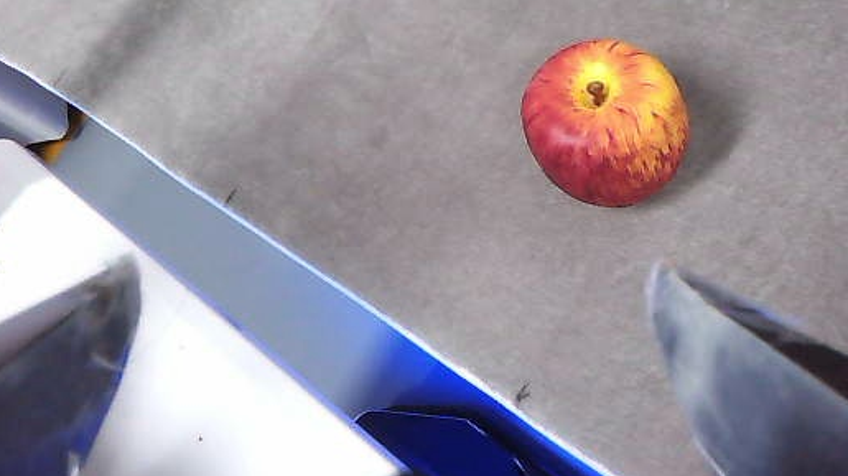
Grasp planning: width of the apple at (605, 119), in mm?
I'd estimate 66 millimetres.
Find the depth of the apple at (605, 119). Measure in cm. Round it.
The camera is 31 centimetres from the apple at (605, 119).
